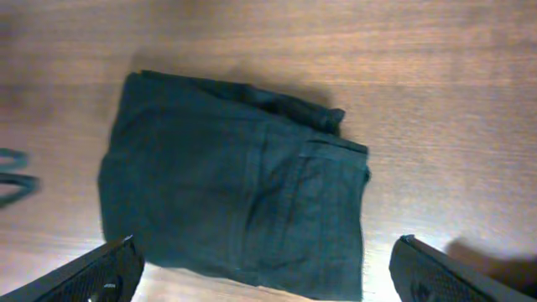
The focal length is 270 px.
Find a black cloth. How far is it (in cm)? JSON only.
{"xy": [233, 176], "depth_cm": 27.4}
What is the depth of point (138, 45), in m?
0.399
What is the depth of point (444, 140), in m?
0.312
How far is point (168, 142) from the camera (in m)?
0.304
